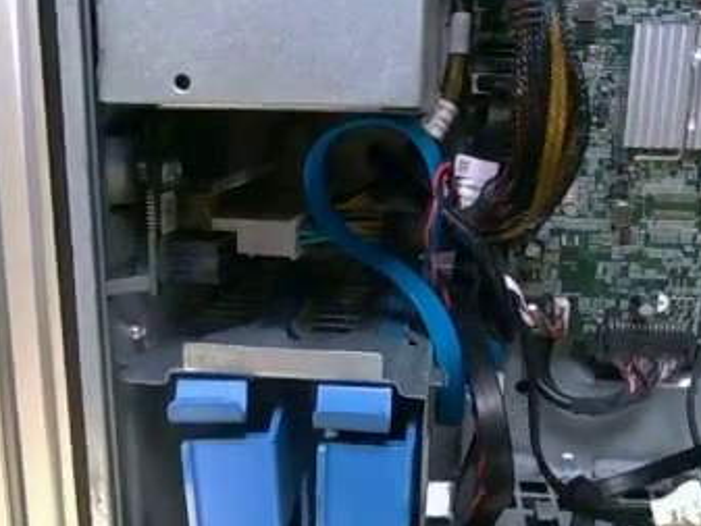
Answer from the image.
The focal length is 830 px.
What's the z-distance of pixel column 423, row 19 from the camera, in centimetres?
approx. 15.2 cm
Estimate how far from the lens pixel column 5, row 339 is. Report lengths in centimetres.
approx. 35.5 cm
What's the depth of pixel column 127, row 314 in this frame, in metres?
approx. 0.185 m
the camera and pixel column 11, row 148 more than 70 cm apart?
nope
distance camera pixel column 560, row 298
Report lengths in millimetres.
approx. 299 mm
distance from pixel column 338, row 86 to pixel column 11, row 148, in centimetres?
approx. 22.8 cm
